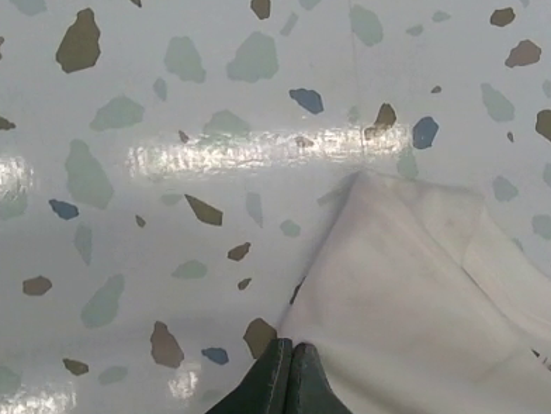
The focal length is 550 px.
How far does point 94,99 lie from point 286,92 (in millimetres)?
76

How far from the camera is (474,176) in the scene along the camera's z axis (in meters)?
0.257

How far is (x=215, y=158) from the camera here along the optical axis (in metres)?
0.232

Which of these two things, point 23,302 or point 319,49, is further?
point 319,49

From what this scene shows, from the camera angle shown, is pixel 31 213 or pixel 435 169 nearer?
pixel 31 213

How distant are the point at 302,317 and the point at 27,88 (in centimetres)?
14.1

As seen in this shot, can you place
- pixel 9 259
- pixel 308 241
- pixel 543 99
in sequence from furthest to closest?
pixel 543 99
pixel 308 241
pixel 9 259

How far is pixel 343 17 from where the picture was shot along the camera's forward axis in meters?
0.243

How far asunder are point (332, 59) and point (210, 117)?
0.059m

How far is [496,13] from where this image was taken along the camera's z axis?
0.848 feet

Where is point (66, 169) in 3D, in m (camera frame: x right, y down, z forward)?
(-0.080, -0.014, 0.221)

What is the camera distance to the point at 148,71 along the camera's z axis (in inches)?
8.94

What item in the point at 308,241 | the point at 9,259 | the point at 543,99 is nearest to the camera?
the point at 9,259

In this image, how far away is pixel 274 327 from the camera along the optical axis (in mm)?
238

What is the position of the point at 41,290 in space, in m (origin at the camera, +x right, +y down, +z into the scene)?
(-0.091, 0.033, 0.219)

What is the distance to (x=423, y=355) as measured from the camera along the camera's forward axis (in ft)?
0.812

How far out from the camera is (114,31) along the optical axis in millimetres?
225

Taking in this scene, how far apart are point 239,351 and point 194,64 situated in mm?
120

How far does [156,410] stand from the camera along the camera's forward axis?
8.95 inches

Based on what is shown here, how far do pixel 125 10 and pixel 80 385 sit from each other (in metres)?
0.149

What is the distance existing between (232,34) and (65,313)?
0.429 ft

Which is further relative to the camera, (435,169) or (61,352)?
(435,169)

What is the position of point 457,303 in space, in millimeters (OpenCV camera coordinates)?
(85, 45, 248)
